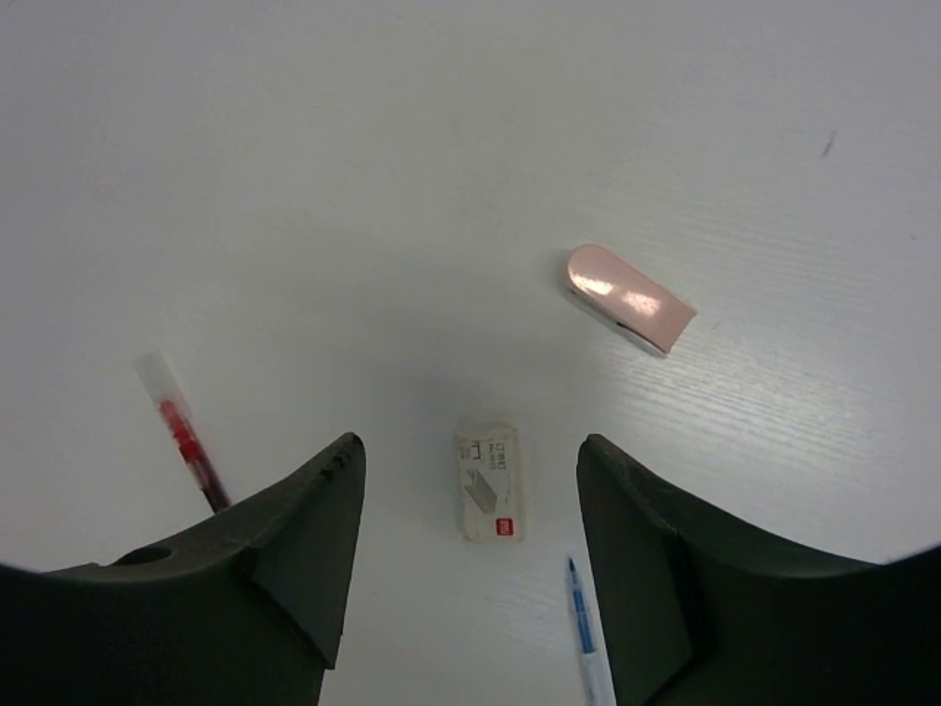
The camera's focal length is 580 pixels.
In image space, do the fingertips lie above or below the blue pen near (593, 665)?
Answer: above
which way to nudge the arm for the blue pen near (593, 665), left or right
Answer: right
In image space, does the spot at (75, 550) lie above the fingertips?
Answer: no
